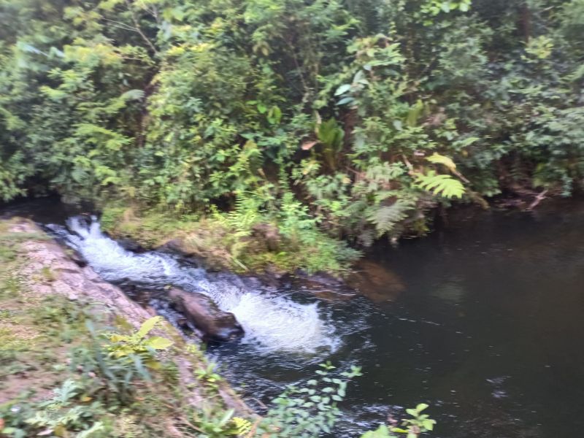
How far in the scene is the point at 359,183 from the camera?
8.47 meters

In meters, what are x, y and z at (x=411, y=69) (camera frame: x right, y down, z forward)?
(2.63, -3.29, 9.56)

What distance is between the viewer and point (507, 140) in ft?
29.7

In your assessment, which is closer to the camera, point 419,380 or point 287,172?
point 419,380

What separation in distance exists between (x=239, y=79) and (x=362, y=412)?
6811mm

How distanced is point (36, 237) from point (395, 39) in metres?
8.05

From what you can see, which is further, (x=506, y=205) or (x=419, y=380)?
(x=506, y=205)

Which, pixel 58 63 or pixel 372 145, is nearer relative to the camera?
pixel 372 145

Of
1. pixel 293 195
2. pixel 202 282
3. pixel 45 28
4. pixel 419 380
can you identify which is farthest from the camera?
pixel 45 28

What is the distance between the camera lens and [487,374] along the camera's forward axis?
521 centimetres

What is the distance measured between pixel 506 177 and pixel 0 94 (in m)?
11.5

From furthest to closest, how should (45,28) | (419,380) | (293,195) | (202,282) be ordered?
(45,28) > (293,195) > (202,282) > (419,380)

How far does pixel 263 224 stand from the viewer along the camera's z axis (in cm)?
830

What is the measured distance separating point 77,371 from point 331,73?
26.4ft

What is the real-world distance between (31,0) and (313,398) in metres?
11.7

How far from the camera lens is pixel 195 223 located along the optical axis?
28.7ft

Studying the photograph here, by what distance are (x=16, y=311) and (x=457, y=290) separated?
6068 mm

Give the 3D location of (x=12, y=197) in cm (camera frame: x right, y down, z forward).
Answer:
(-639, -49, 989)

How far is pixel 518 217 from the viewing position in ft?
29.0

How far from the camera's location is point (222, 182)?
8.87 meters

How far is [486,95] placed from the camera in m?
8.95

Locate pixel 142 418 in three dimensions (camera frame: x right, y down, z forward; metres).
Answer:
(-1.13, 1.52, 3.29)

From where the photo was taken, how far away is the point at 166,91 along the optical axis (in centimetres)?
910
